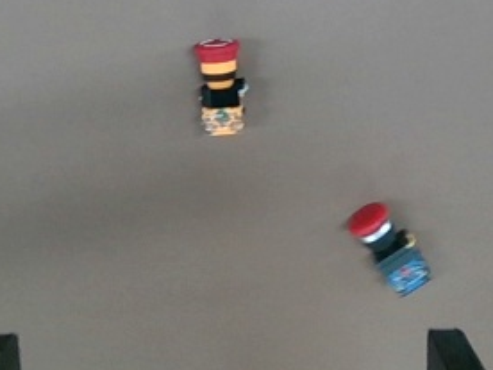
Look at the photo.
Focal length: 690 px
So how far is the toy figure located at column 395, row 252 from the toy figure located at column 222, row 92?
approximately 20.3 centimetres
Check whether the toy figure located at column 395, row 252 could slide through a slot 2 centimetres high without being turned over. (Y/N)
N
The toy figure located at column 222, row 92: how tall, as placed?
approximately 3.0 centimetres
